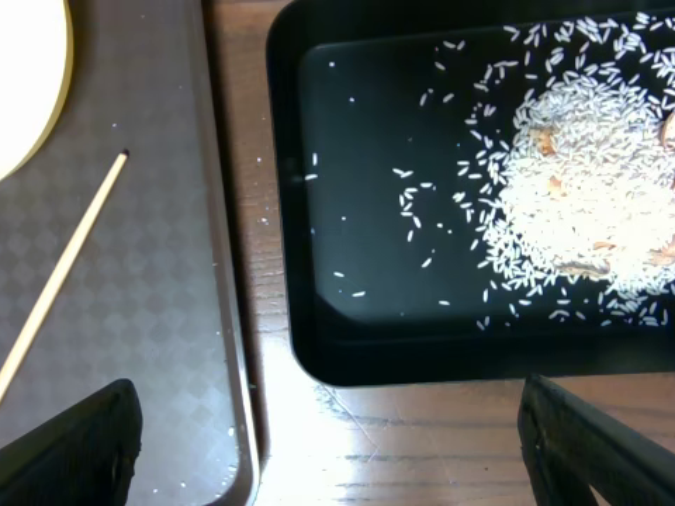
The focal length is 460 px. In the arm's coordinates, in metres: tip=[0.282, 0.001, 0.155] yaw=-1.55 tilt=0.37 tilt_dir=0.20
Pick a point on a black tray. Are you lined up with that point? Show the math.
Black tray: at (383, 338)
Spot straight below the gripper: (341, 292)
Error right in the picture ≈ 0.023 m
Error up in the picture ≈ -0.026 m
Picture right, in the arm's axes = (cos(yaw), sin(yaw)) = (cos(-1.55), sin(-1.55)) = (0.021, -1.000)
Picture up, in the arm's axes = (-sin(yaw), cos(yaw)) = (1.000, 0.021)
Move = error right * picture right + error up * picture up = 0.023 * (0.021, -1.000) + (-0.026) * (1.000, 0.021) = (-0.026, -0.024) m
New position = tip + move = (0.282, 0.001) + (-0.026, -0.024) = (0.256, -0.023) m
Distance to move = sqrt((-0.026)^2 + (-0.024)^2) = 0.035 m
Lined up (within 0.02 m)? 0.035 >= 0.02, so no
